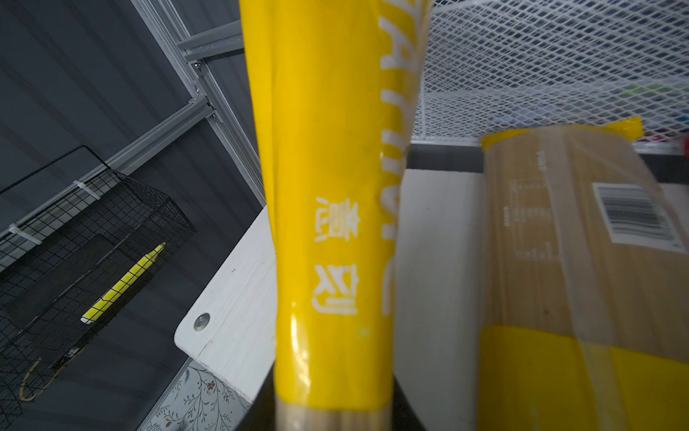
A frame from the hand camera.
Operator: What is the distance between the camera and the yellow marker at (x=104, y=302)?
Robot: 318 millimeters.
